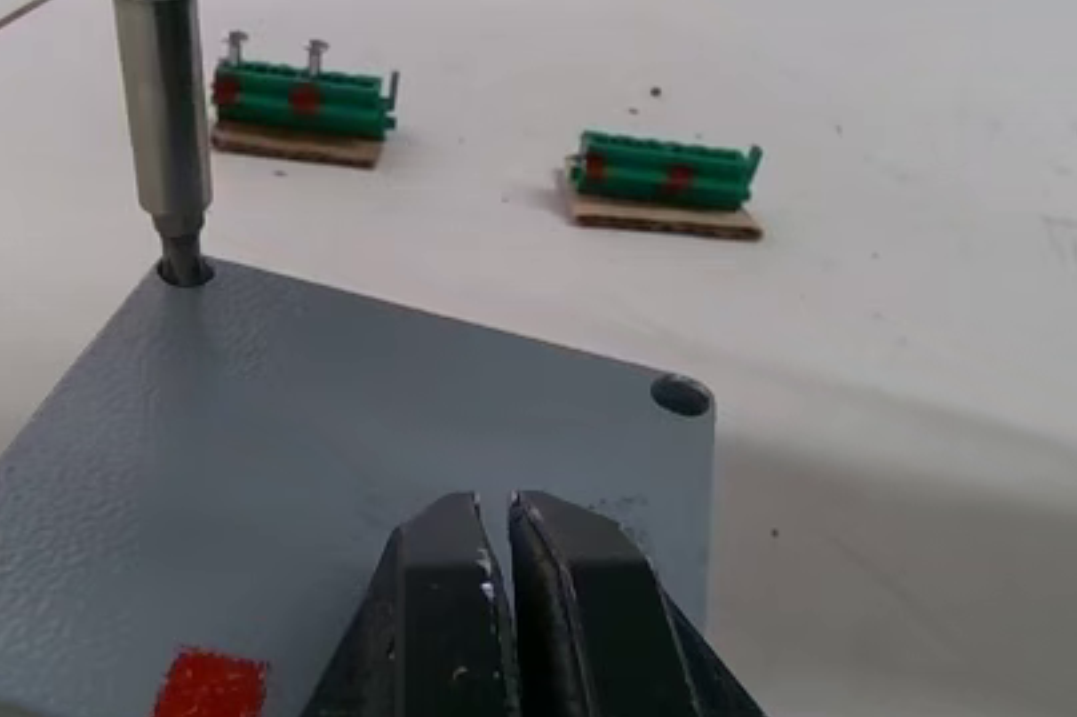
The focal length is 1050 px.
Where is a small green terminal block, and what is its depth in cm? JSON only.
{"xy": [617, 166], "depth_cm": 27.2}
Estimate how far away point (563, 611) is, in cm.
7.5
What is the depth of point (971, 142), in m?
0.346
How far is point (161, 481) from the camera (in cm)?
11.3
